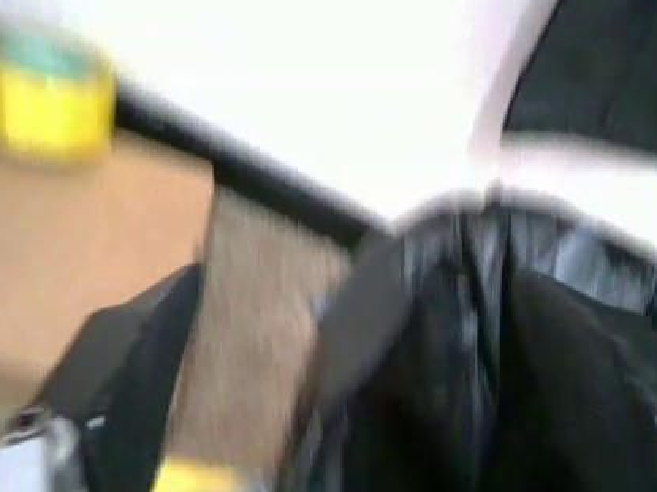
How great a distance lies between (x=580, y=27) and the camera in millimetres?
334

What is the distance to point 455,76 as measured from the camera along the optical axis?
0.421 m

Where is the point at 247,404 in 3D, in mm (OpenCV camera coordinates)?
(-73, 108, 459)

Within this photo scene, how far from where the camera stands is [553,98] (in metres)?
0.363

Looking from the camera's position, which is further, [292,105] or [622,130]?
[292,105]

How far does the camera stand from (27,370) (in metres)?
0.362

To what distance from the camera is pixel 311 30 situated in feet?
1.395

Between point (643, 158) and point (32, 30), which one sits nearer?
point (643, 158)

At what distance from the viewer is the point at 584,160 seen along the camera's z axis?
433mm

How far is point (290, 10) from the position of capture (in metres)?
0.421

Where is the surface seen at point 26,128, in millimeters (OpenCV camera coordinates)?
(-246, -71, 417)

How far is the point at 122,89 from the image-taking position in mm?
495

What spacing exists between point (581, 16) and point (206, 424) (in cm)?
36.2

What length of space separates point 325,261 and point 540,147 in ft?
0.741

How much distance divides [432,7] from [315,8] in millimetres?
91

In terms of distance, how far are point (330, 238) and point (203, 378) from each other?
17.0 cm

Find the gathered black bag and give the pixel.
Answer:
(497, 418)
